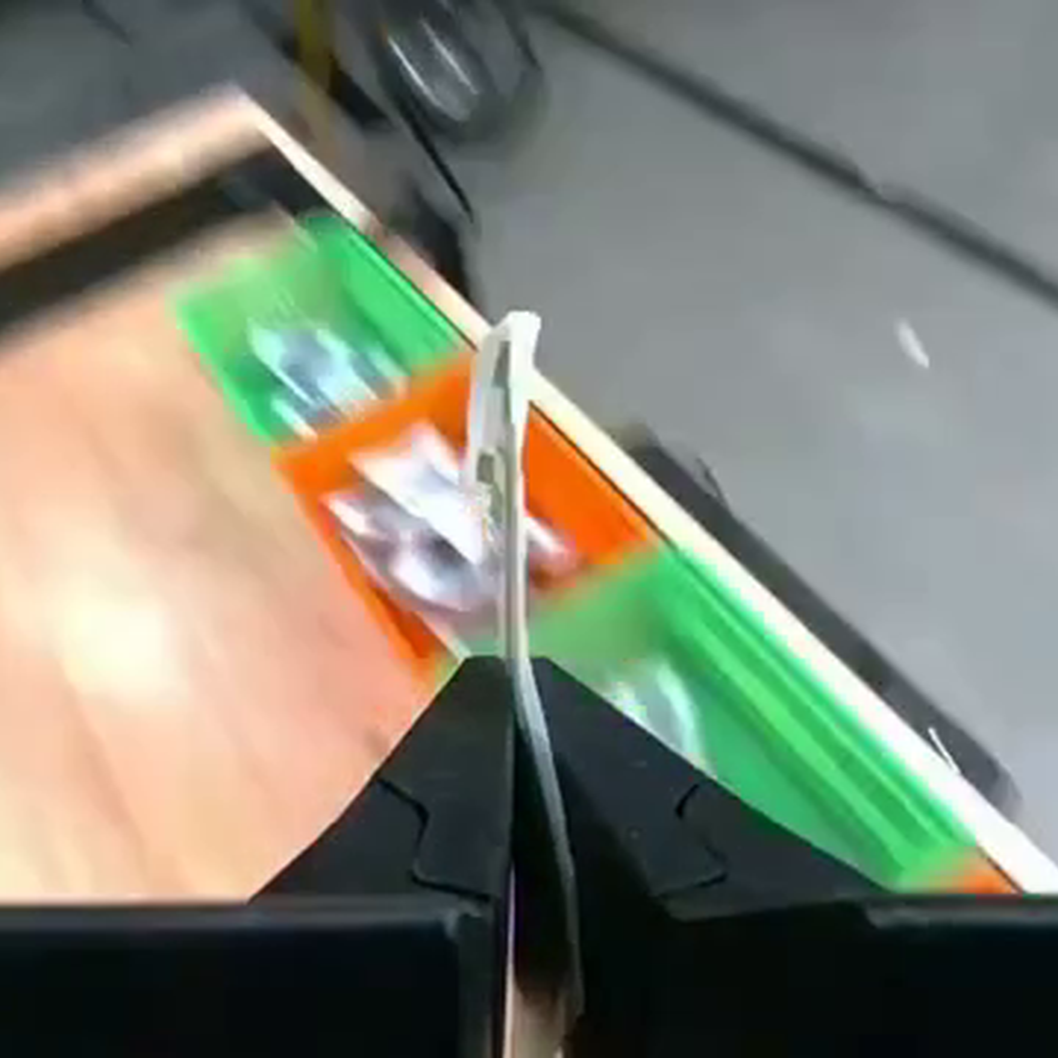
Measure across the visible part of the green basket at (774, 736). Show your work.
True size ≈ 15.4 cm
Edge pixels: (580, 586), (969, 856)
Size in pixels = √((969 − 580)² + (856 − 586)²) = 474 px
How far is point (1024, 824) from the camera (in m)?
1.126
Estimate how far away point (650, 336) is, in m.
1.761
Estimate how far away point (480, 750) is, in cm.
8.0
